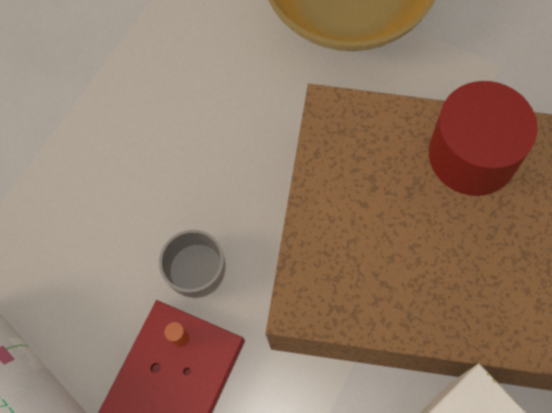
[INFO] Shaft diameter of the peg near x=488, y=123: 4.7 centimetres
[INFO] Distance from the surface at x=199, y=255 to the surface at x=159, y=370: 6.5 centimetres
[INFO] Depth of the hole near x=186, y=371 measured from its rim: 0.6 centimetres
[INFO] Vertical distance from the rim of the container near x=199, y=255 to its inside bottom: 1.9 centimetres
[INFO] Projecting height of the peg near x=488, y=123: 3.7 centimetres
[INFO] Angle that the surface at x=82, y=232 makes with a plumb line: 90°
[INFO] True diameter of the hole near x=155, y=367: 0.5 centimetres
